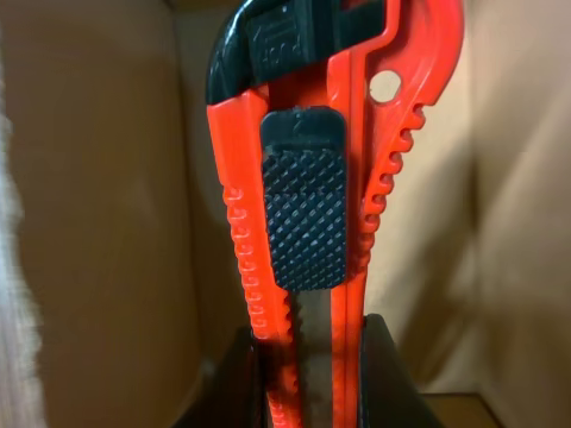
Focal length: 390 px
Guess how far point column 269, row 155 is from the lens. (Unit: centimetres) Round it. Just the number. 6
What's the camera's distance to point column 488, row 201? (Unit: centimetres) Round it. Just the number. 16
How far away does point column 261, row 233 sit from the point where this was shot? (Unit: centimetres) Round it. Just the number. 7
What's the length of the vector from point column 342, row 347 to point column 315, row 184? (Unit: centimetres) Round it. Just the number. 3
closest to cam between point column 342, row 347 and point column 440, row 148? point column 342, row 347
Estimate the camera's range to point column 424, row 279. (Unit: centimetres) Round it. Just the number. 17
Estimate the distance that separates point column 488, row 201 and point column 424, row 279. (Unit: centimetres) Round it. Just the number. 4
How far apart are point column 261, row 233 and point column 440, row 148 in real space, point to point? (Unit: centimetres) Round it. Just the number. 12
